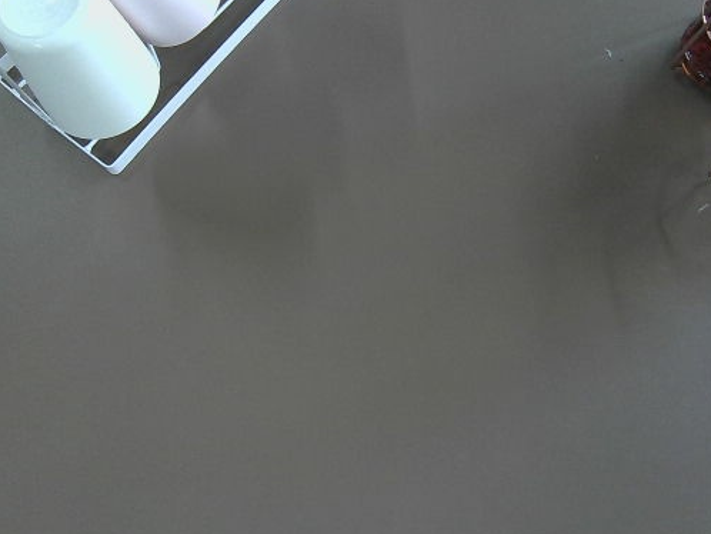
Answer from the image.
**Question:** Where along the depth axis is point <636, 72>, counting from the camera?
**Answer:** Relative to the camera, point <636, 72> sits at a depth of 20 inches.

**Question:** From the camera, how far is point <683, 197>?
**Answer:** The camera's distance to point <683, 197> comes out to 19 inches.

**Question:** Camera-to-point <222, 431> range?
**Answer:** Point <222, 431> lies at roughly 17 inches from the camera.

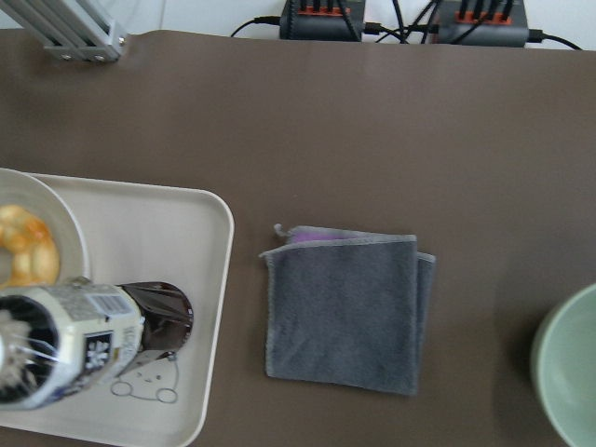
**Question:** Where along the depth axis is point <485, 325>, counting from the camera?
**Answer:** Relative to the camera, point <485, 325> sits at a depth of 14 inches.

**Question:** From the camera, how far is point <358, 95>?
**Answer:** The camera's distance to point <358, 95> comes out to 15 inches.

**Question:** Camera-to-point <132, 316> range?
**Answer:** Point <132, 316> lies at roughly 10 inches from the camera.

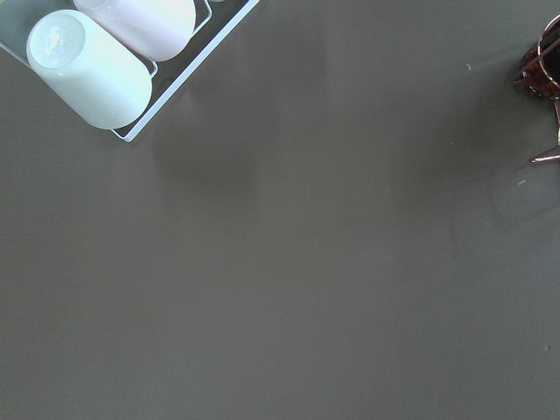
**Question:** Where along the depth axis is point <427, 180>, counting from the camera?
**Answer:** Relative to the camera, point <427, 180> sits at a depth of 17 inches.

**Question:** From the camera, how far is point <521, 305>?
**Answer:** The camera's distance to point <521, 305> comes out to 16 inches.

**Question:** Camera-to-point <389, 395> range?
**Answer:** Point <389, 395> lies at roughly 16 inches from the camera.

